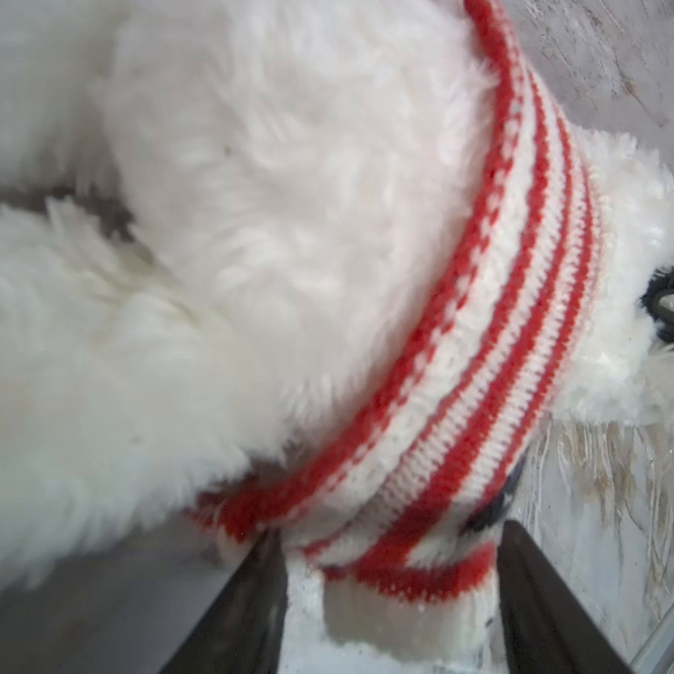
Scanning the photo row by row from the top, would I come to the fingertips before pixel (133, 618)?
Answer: yes
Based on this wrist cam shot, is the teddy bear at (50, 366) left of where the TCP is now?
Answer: yes
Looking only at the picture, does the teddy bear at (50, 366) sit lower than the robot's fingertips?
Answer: no
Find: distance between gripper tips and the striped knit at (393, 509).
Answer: 1.6 cm
